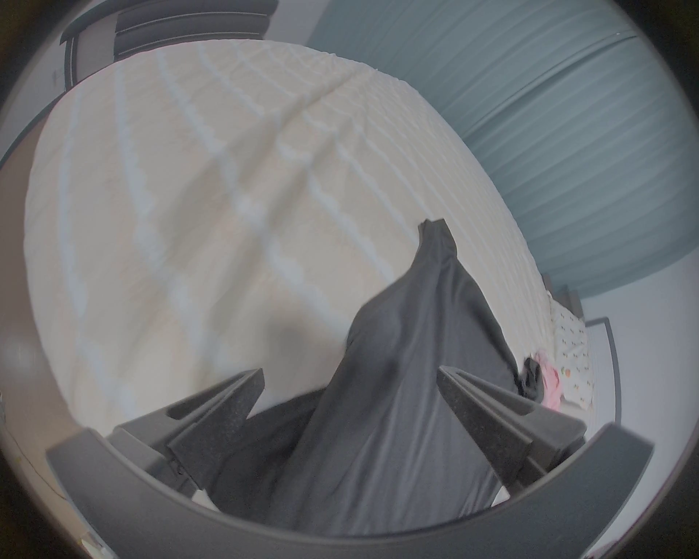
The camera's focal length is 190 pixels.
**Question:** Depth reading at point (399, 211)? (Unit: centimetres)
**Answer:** 23.1 cm

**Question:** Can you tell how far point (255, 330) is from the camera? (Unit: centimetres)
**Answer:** 11.3 cm

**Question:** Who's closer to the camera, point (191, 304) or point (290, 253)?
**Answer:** point (191, 304)

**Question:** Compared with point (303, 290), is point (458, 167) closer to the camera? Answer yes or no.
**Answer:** no

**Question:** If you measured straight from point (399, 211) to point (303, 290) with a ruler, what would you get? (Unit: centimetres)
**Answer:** 16.6 cm

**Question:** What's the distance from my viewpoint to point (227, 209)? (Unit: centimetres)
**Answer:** 12.1 cm

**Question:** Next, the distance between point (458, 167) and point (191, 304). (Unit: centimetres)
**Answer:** 68.3 cm

